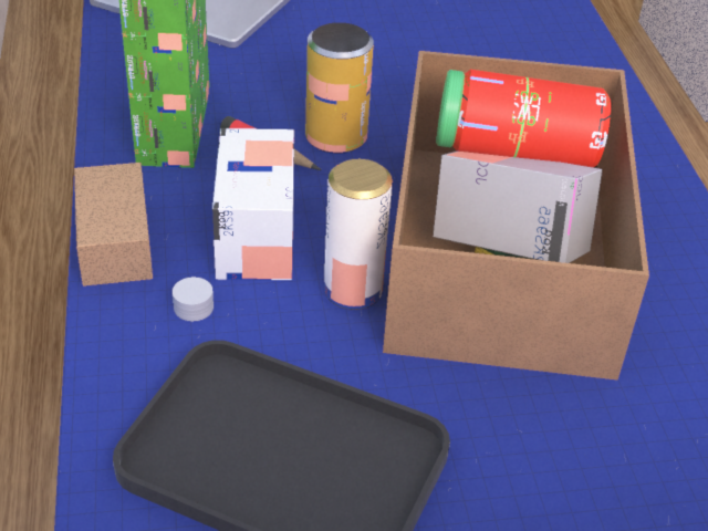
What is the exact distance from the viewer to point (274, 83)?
4.178 feet

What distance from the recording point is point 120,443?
33.89 inches

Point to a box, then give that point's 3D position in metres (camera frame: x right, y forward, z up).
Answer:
[253, 205], at (-0.087, 0.977, 0.053)

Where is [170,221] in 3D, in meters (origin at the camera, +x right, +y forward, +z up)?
(-0.177, 1.085, 0.042)

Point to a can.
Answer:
(337, 86)

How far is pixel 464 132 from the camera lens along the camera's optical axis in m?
0.997

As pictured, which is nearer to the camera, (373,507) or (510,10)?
(373,507)

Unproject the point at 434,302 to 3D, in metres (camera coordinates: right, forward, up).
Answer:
(0.066, 0.922, -0.030)

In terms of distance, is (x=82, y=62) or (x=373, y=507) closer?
(x=373, y=507)

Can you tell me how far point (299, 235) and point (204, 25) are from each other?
0.875 ft

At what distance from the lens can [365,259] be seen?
37.85 inches

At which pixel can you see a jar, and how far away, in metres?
(523,117), 0.989 metres

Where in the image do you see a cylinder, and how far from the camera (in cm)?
[193, 299], 97.7 cm

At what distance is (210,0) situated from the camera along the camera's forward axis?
1384 mm

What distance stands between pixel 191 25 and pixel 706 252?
54.2cm

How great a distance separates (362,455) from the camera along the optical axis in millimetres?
880

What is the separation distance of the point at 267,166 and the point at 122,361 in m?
0.220

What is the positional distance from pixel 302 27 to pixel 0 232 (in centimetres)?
108.2

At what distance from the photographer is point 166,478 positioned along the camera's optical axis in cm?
85.4

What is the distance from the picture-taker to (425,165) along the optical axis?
1166mm
